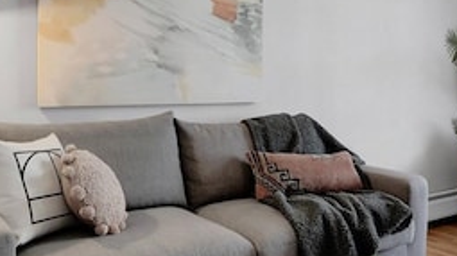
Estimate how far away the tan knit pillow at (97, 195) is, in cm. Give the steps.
Opposite edges: (68, 144), (113, 235)
Physical span ≈ 38.7 cm
Span in the image = √((113 − 68)² + (235 − 144)²) = 102 px
Focal length ≈ 590 px
Distance = focal length × physical span ÷ span in the image = 590 × 38.7 ÷ 102 = 223.9 cm
